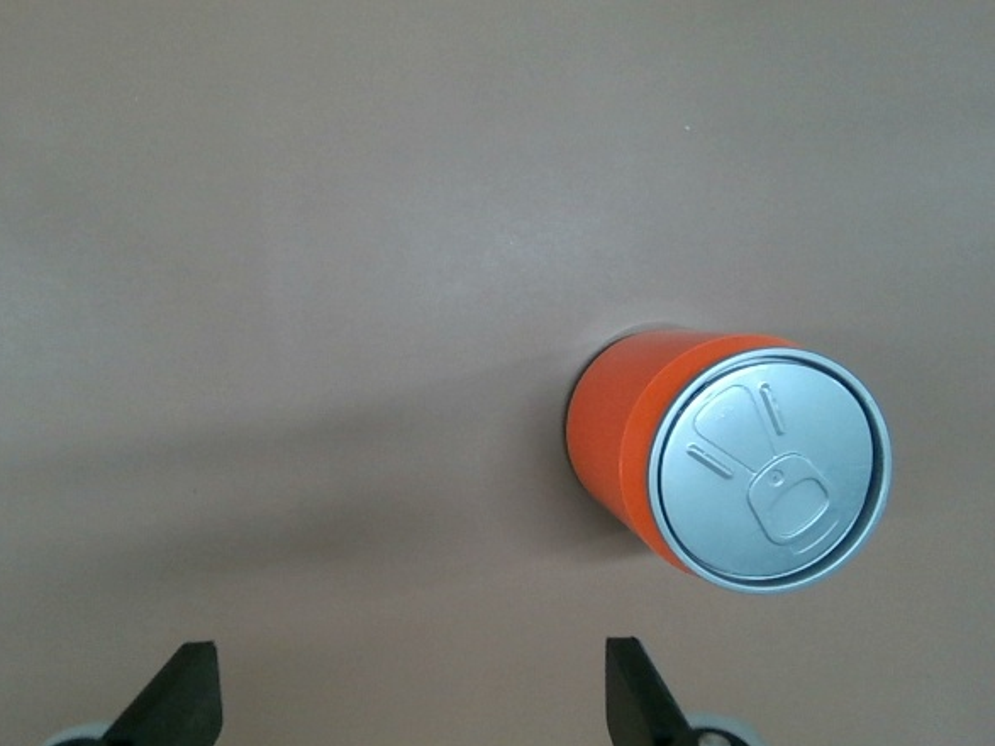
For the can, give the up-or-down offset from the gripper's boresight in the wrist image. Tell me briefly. 0.003 meters up relative to the gripper axis.
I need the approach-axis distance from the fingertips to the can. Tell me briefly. Roughly 0.267 meters.
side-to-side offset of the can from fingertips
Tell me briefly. Should be 0.198 meters right.
